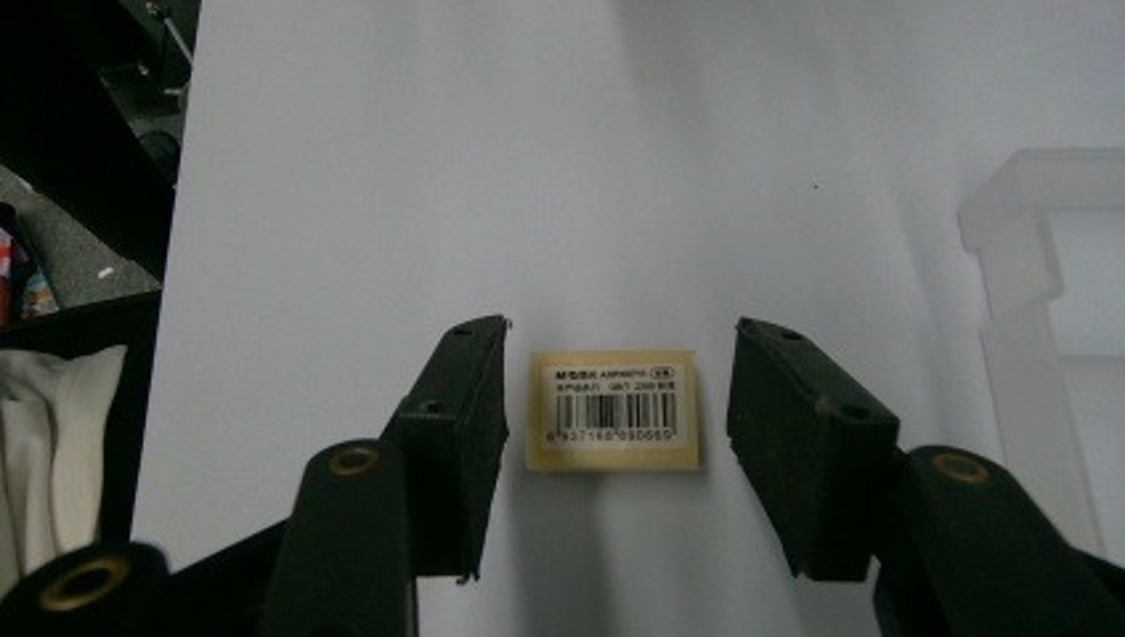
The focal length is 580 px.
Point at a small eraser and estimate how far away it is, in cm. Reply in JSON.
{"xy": [611, 410], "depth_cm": 11.0}
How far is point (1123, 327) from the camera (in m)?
0.119
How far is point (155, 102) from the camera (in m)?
1.025
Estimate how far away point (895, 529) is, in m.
0.065
